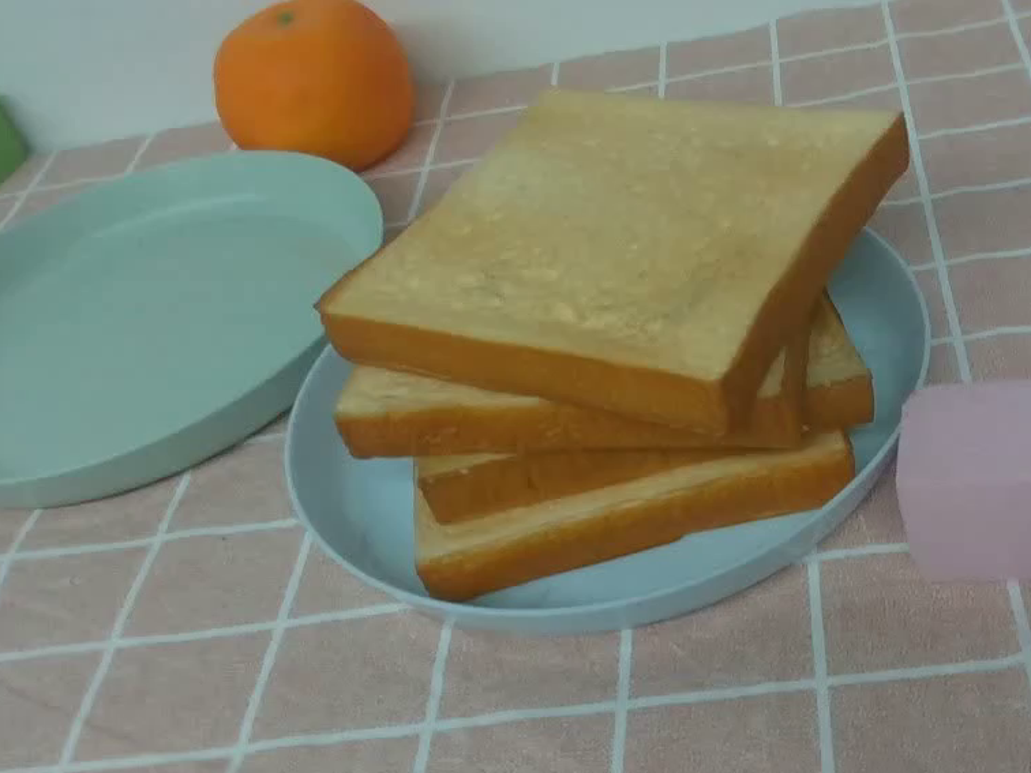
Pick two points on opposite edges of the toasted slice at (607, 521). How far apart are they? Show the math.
Physical span ~ 12.6 cm
Opposite edges: (417, 552), (842, 485)
Span in the image = sqrt((842 - 417)**2 + (552 - 485)**2) = 430 px
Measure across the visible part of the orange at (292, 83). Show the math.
Physical span ~ 8.7 cm
Opposite edges: (214, 83), (412, 83)
Span in the image = 412 - 214 = 198 px
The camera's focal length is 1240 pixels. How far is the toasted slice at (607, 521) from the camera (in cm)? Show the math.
Depth = focal length * physical span / span in the image = 1240 * 12.6 / 430 = 36.3 cm
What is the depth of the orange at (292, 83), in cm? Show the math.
Depth = focal length * physical span / span in the image = 1240 * 8.7 / 198 = 54.5 cm
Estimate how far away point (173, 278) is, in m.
0.541
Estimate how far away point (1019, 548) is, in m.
0.324
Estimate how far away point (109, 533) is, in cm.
42.6
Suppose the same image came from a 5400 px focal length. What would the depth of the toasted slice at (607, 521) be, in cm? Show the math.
Depth = focal length * physical span / span in the image = 5400 * 12.6 / 430 = 158.2 cm
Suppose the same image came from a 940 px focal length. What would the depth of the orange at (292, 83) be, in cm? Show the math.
Depth = focal length * physical span / span in the image = 940 * 8.7 / 198 = 41.3 cm
